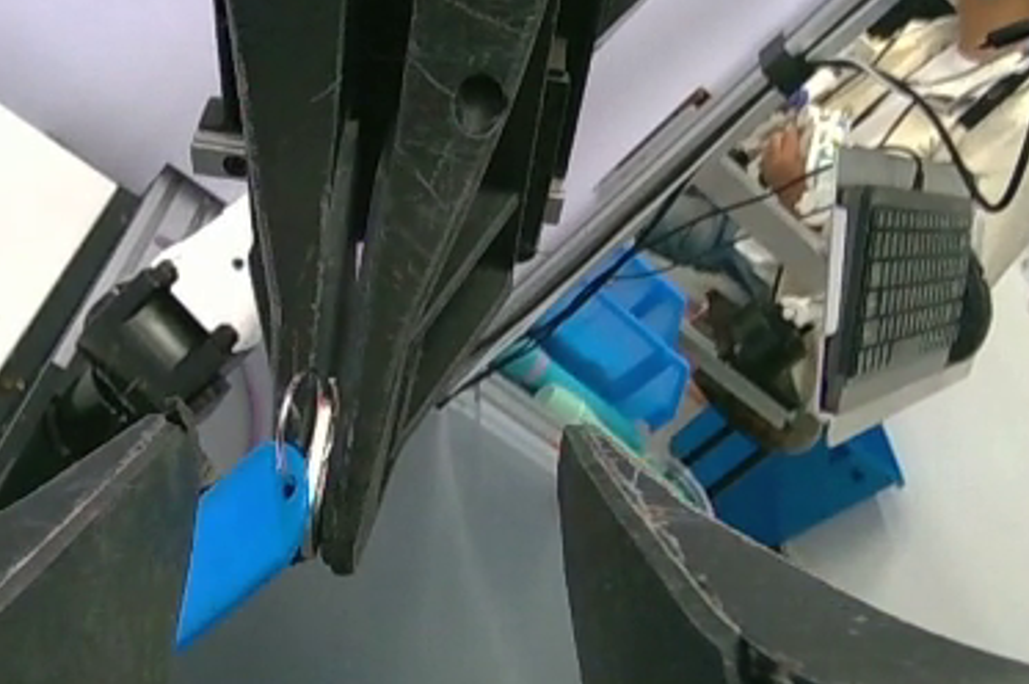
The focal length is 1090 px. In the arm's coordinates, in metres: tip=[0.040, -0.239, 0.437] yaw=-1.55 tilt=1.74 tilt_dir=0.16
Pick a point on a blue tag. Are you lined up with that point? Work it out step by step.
Blue tag: at (252, 525)
Where the gripper would land if lowered vertically: (244, 554)
Error right in the picture ≈ 0.000 m
Error up in the picture ≈ 0.006 m
Picture right, in the arm's axes = (cos(yaw), sin(yaw)) = (cos(-1.55), sin(-1.55)) = (0.021, -1.000)
Picture up, in the arm's axes = (-sin(yaw), cos(yaw)) = (1.000, 0.021)
Move = error right · picture right + error up · picture up = 0.000 · (0.021, -1.000) + 0.006 · (1.000, 0.021) = (0.006, 0.000) m
Target = tip + move = (0.040, -0.239) + (0.006, 0.000) = (0.046, -0.239) m
Length of the move = √(0.006² + 0.000²) = 0.006 m
Lined up (within 0.02 m)? 0.006 < 0.02, so yes
